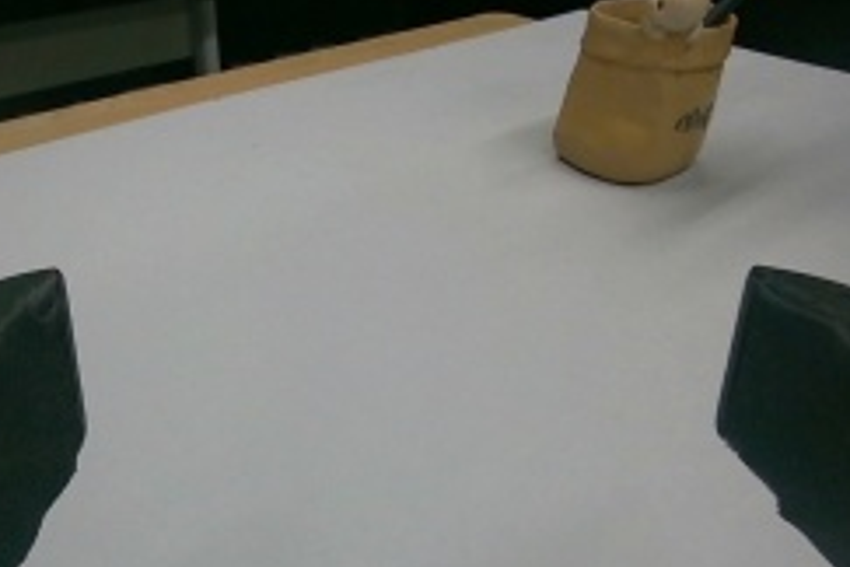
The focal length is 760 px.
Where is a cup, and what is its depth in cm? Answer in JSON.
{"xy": [645, 78], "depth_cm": 37.1}
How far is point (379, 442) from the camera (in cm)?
24.2
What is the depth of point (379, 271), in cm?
32.7
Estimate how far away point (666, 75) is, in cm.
36.9
